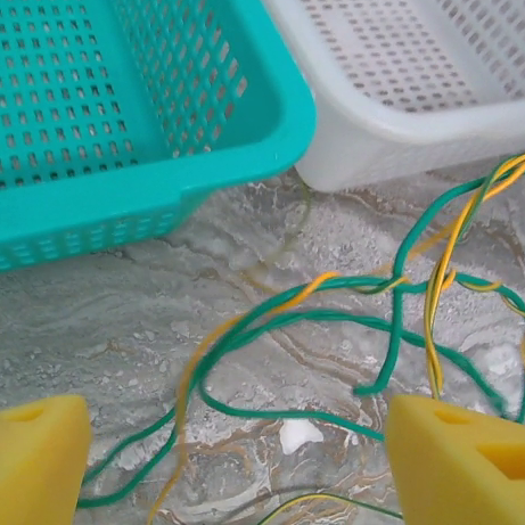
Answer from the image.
To aim the arm at the white basket at <432, 72>, jog it 15.4 centimeters right and 4.9 centimeters up.
To face the teal basket at <49, 120> head-on, the hand should translate 10.9 centimeters left and 3.0 centimeters up.
The white basket at <432, 72> has a depth from the camera of 35.0 centimeters.
Looking down the gripper's axis, the fingertips are behind the teal basket at <49, 120> by 19.7 centimeters.
